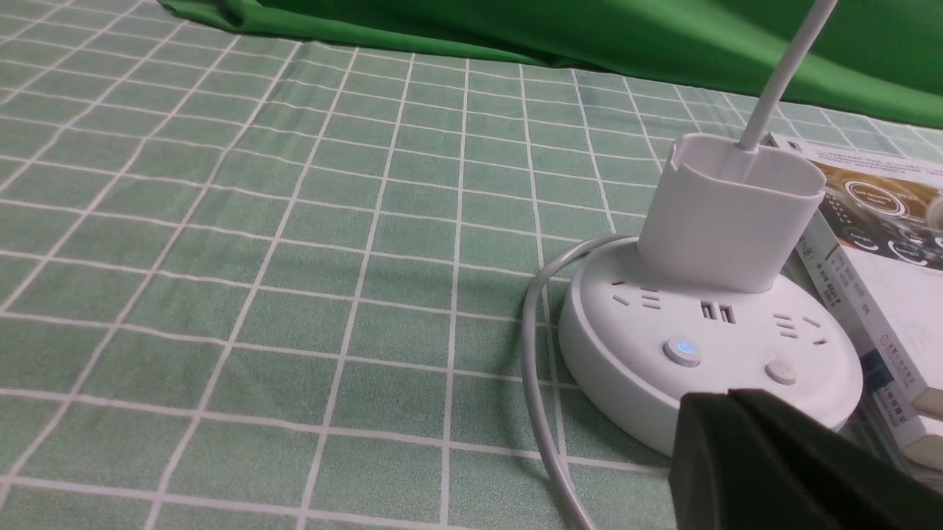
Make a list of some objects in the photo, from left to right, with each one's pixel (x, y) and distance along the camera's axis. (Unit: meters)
- white box: [869, 428], 0.305 m
- white box: [877, 230], 0.381 m
- white box: [919, 437], 0.275 m

